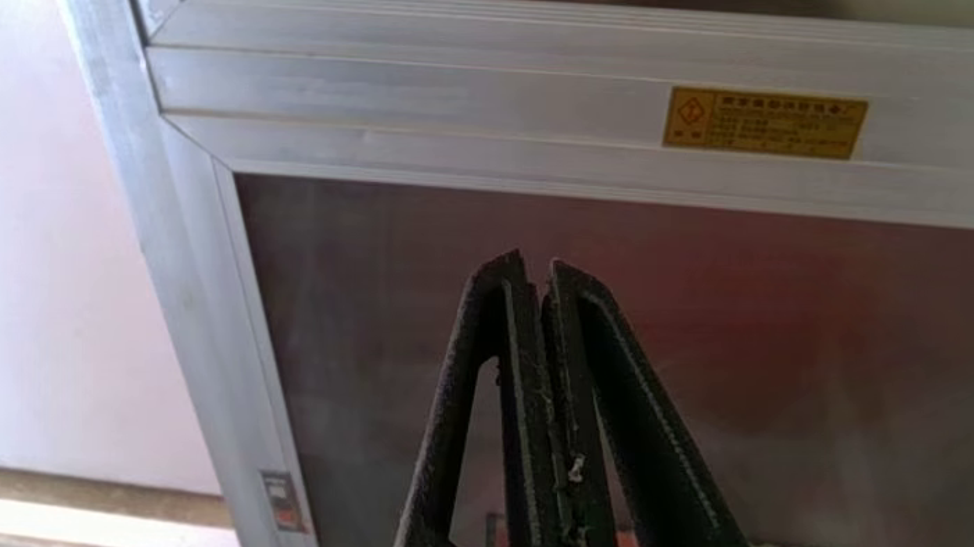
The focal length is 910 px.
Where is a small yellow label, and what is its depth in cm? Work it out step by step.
Location: (719, 118)
Edge pixels: (667, 115), (860, 130)
Size in the image = sqrt((860 - 667)**2 + (130 - 115)**2) = 194 px
Real size ~ 8.4 cm
Distance from the camera = focal length * real size / size in the image = 910 * 8.4 / 194 = 39.4 cm
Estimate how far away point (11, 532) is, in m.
1.188
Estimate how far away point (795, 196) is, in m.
0.425
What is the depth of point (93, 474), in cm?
111.2
